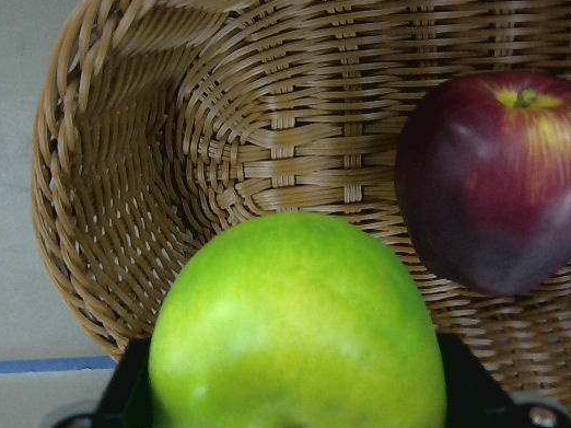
### What distance is the red apple located at (499, 148) from the robot's fingertips?
9.8 centimeters

### My hand camera: how far up or down to the lime-green apple located at (295, 327) from my aim?
up by 2.5 centimeters

### What is the distance between the camera and the lime-green apple located at (295, 327)?
11.9 centimeters

